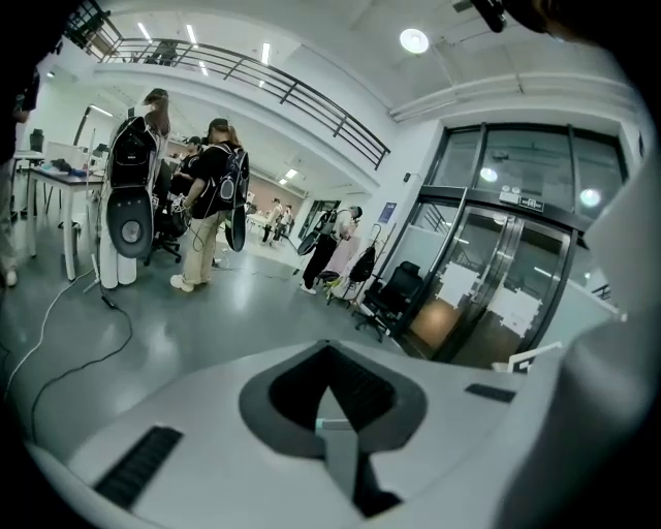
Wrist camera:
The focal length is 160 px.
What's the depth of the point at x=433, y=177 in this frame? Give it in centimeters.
260.5 centimeters.
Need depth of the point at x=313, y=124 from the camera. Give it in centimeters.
227.9 centimeters.
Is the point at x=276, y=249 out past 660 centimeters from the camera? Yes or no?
No.
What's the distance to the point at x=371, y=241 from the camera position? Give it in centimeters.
289.3 centimeters.
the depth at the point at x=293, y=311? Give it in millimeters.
1826 millimeters.
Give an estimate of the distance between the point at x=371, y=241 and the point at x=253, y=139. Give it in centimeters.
353.4 centimeters.
